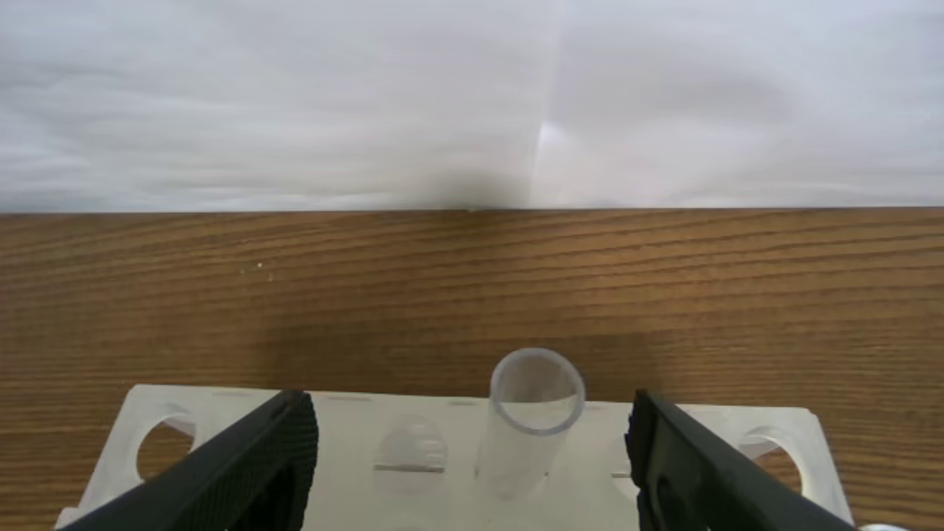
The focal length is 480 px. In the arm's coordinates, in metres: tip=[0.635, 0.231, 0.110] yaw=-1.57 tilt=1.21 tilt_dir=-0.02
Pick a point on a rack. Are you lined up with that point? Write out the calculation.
Rack: pixel (382, 441)
Spot straight below the gripper: (477, 448)
Gap right in the image: about -0.024 m
Gap up in the image: about 0.001 m
Image right, in the arm's axes = (cos(yaw), sin(yaw)) = (cos(-1.57), sin(-1.57)) = (0.001, -1.000)
Image up, in the arm's axes = (-sin(yaw), cos(yaw)) = (1.000, 0.001)
Move = gap right * image right + gap up * image up = -0.024 * (0.001, -1.000) + 0.001 * (1.000, 0.001) = (0.001, 0.024) m
Goal = tip + move = (0.635, 0.231) + (0.001, 0.024) = (0.636, 0.255) m
Distance to move = sqrt(0.001^2 + 0.024^2) = 0.024 m
Lined up (within 0.02 m)? 0.024 >= 0.02, so no
